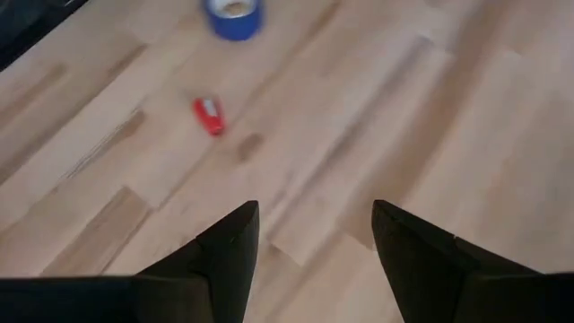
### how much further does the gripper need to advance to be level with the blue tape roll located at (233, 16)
0.248 m

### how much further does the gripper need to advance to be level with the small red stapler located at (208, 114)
0.179 m

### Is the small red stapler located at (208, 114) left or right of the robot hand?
Left

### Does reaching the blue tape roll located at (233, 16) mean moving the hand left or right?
Left

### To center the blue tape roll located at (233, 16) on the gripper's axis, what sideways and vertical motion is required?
0.074 m left, then 0.092 m up

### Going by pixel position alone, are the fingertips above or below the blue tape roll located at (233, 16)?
Below

